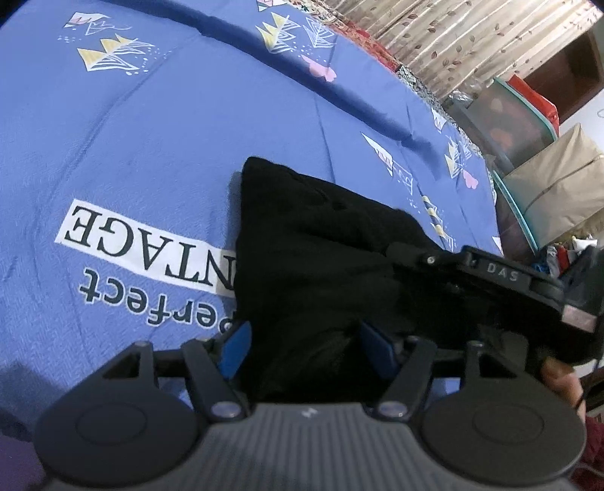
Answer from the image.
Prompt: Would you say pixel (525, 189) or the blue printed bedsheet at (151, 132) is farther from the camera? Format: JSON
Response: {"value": "pixel (525, 189)"}

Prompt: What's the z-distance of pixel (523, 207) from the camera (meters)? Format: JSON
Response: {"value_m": 0.772}

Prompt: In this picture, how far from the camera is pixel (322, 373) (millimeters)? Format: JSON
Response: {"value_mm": 129}

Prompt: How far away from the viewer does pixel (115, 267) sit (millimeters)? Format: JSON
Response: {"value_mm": 132}

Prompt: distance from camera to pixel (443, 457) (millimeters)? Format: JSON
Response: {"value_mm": 41}

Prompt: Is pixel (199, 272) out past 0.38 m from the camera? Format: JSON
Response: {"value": false}

